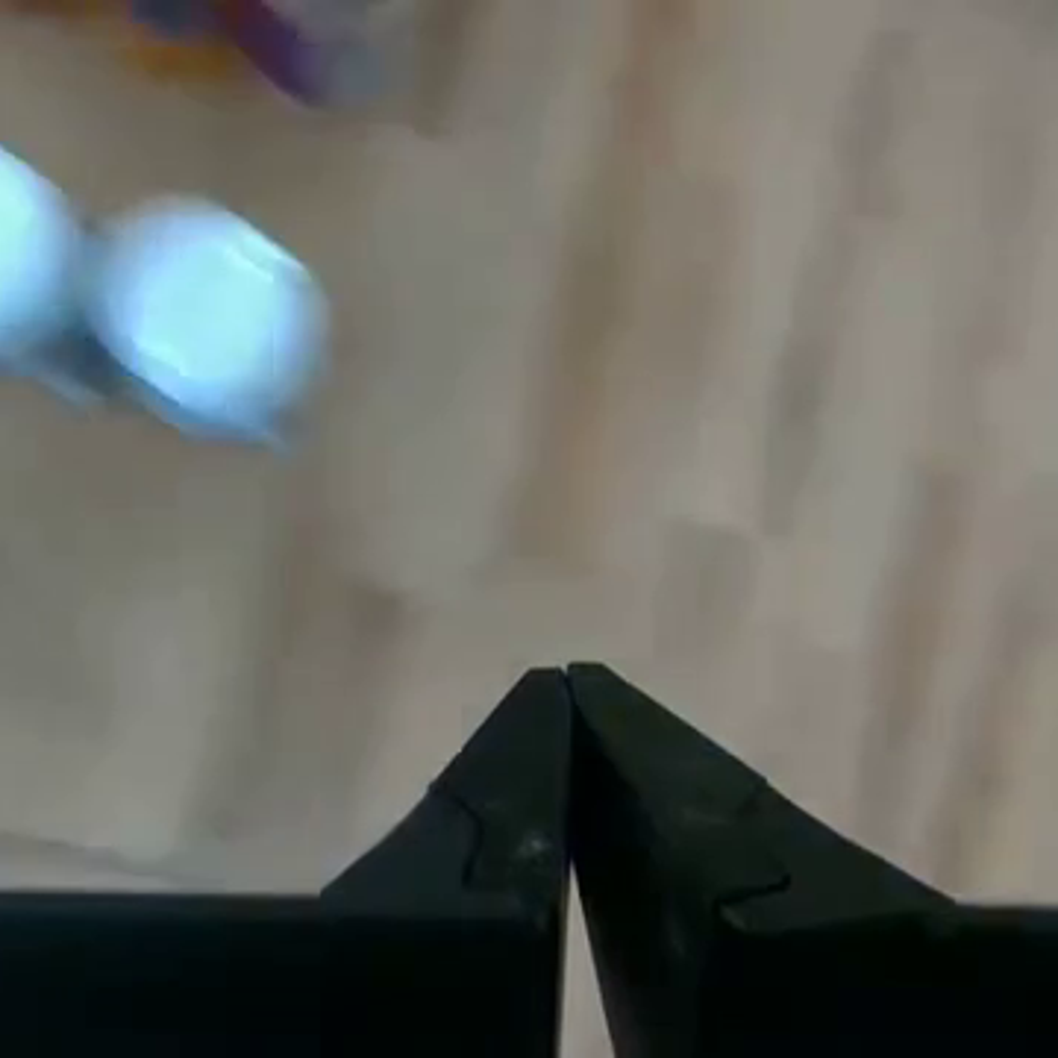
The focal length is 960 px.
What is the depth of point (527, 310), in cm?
39.1
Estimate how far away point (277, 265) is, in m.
0.225
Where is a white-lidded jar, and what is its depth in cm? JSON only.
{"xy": [210, 312], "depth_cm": 22.1}
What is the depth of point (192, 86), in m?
0.321
